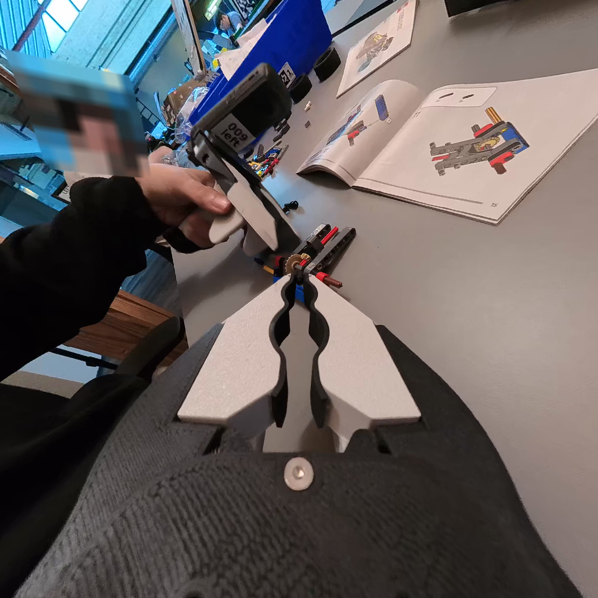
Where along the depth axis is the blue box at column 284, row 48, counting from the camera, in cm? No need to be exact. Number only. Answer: 49
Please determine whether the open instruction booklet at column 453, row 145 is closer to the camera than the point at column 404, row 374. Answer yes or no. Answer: no
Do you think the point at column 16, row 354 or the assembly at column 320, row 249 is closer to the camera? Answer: assembly at column 320, row 249
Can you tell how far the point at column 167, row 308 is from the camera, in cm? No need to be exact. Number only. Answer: 256
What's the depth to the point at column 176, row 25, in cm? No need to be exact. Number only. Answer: 440
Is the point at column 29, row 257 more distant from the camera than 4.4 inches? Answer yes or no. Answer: yes
